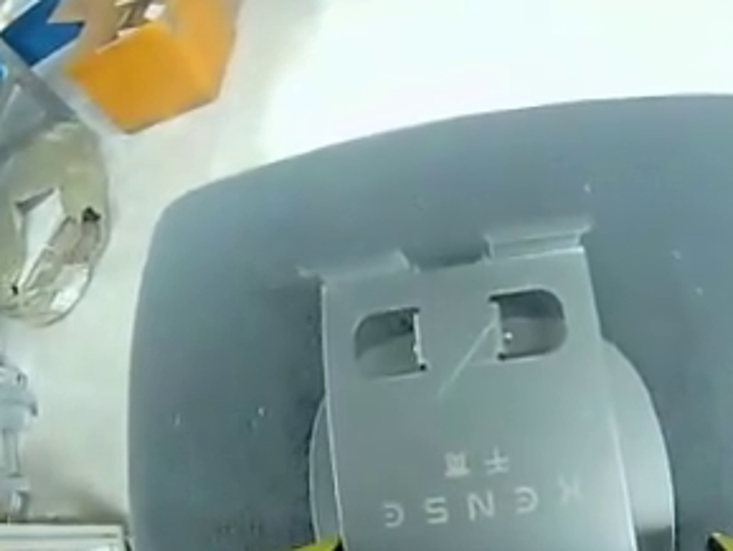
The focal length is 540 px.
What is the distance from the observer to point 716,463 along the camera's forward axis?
10.0 centimetres

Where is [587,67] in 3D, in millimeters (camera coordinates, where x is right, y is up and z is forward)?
(464, 493, 1081)

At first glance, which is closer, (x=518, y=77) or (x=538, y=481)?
(x=538, y=481)

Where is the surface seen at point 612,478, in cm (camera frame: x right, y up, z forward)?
(4.7, -3.9, 9.0)

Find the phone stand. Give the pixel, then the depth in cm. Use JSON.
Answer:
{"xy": [485, 471], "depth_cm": 9.8}

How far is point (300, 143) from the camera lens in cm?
120.2

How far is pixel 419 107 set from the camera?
114.7 cm

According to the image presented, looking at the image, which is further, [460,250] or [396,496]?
[460,250]

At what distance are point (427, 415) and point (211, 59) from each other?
4.790 ft

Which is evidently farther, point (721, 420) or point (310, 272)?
point (310, 272)

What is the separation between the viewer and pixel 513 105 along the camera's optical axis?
108.4cm

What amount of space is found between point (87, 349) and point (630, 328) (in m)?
1.323

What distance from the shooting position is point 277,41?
1.392m

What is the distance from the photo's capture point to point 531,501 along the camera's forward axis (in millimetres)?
93

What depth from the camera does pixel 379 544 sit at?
0.098 meters

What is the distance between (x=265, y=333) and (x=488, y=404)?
0.233 feet

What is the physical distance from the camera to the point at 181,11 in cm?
118.8

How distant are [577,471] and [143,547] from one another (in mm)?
127
